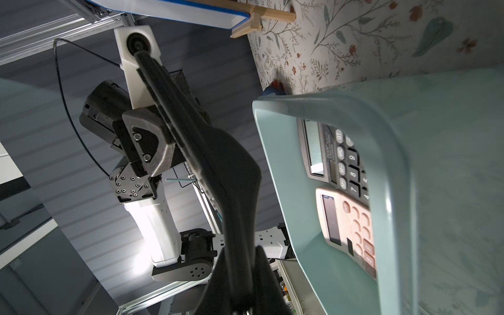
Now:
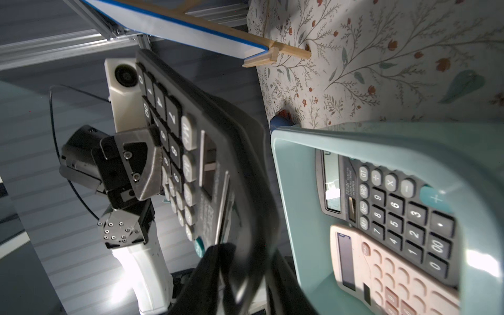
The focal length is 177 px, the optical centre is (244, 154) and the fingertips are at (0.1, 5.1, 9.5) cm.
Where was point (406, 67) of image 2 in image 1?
[382, 20]
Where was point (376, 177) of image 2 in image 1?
[347, 138]
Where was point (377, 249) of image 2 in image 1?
[355, 206]
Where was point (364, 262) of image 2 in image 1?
[346, 219]
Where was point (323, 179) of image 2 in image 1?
[306, 145]
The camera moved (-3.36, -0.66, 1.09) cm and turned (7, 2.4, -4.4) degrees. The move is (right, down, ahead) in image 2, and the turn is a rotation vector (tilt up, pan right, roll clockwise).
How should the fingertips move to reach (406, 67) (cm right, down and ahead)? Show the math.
Match in image 1: (382, 20)
Lens distortion: small
With the camera's turn undone = (382, 20) rotated by (-7, -2.4, 4.4) degrees = (369, 64)
Shift in x = 369 − 406 = -37 px
Pixels from centre = 369 − 244 = 125 px
Depth = (focal length × move right − pixels from centre × move ahead) ÷ shift = (177 × (-3.36) − 125 × 1.09) ÷ (-37) = (-594.72 − 136.25) ÷ (-37) = -730.97 ÷ (-37) = 19.8 cm
Right of the camera ≈ 18.2 cm
Down from the camera ≈ -9.1 cm
Offset = (right, down, depth) − fingertips = (18.2, -9.1, 19.8) − (0.1, 5.1, 9.5) = (18.1, -14.2, 10.3) cm
Is that point where the fingertips would close? no
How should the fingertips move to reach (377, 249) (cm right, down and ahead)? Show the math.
Match in image 1: (355, 206)
Lens distortion: small
With the camera's turn undone = (355, 206) rotated by (-7, -2.4, 4.4) degrees = (345, 237)
Shift in x = 345 − 377 = -32 px
Pixels from centre = 345 − 244 = 101 px
Depth = (focal length × move right − pixels from centre × move ahead) ÷ shift = (177 × (-3.36) − 101 × 1.09) ÷ (-32) = (-594.72 − 110.09) ÷ (-32) = -704.81 ÷ (-32) = 22.0 cm
Right of the camera ≈ 16.6 cm
Down from the camera ≈ 11.1 cm
Offset = (right, down, depth) − fingertips = (16.6, 11.1, 22.0) − (0.1, 5.1, 9.5) = (16.5, 6.0, 12.5) cm
Is that point where the fingertips would close? no
